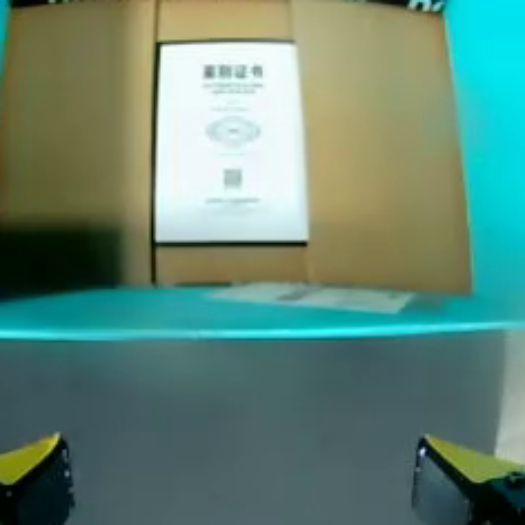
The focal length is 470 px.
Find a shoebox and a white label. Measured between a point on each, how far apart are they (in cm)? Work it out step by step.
Shoebox: pixel (381, 172), depth: about 34.5 cm
White label: pixel (232, 183), depth: about 34.7 cm
Difference in the image plane: about 11.5 cm
Depth difference = 34.7 - 34.5 = 0.2 cm
Total distance = sqrt(difference in the image plane^2 + depth difference^2) = sqrt(11.5^2 + 0.2^2) = 11.5 cm
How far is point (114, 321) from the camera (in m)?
0.196
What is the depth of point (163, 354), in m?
0.348
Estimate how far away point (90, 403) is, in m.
0.347
